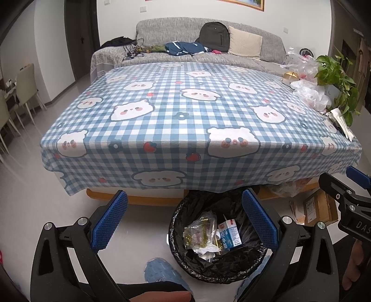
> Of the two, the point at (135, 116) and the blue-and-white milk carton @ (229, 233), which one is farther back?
blue-and-white milk carton @ (229, 233)
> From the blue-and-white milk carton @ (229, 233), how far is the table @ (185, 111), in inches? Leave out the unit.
17.1
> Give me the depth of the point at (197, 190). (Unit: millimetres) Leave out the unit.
390
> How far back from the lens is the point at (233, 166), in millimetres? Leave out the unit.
289
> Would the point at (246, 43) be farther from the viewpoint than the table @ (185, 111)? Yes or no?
yes
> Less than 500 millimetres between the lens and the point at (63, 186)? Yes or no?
yes
